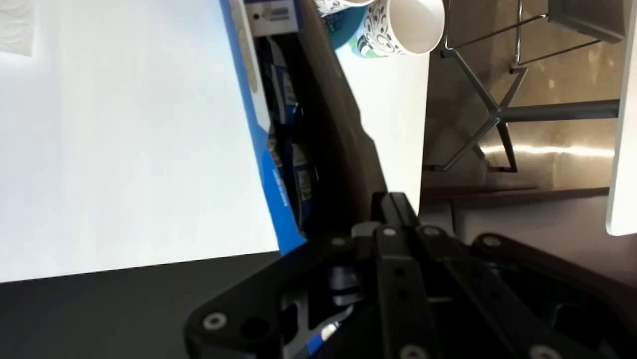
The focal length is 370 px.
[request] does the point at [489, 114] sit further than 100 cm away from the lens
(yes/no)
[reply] yes
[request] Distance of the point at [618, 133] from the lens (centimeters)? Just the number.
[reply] 95.3
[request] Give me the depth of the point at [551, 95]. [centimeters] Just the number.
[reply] 206.1
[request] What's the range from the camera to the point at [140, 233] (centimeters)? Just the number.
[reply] 40.5
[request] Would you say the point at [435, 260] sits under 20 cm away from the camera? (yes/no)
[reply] yes
